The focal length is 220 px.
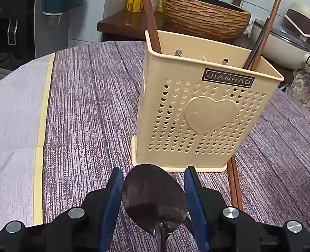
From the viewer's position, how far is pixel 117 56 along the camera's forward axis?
0.50 metres

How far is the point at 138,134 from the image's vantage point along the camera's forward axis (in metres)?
0.24

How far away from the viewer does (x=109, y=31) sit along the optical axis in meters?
0.75

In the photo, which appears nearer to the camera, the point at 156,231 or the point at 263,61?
the point at 156,231

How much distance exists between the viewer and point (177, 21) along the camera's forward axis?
753 millimetres

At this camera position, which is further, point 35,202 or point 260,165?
point 260,165

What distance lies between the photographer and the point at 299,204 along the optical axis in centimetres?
25.8

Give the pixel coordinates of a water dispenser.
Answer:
(13, 15)

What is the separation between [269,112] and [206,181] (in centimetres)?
27.6

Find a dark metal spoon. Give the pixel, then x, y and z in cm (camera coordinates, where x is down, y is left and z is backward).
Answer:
(153, 201), at (3.7, 0.1, -10.2)

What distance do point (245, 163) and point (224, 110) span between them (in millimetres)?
139

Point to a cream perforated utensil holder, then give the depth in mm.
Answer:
[203,107], 204 mm

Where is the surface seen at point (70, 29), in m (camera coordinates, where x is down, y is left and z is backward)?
(-0.424, 0.376, -0.831)

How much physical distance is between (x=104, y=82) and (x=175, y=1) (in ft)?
1.69

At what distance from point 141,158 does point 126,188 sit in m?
0.15

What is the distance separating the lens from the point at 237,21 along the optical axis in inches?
27.48

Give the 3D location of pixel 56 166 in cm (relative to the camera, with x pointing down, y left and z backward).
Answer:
(5.1, 12.2, -24.3)

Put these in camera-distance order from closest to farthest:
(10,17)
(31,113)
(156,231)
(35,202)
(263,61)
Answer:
(156,231), (35,202), (263,61), (31,113), (10,17)

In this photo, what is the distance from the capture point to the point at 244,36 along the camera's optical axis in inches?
37.52

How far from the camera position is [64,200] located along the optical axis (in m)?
0.21
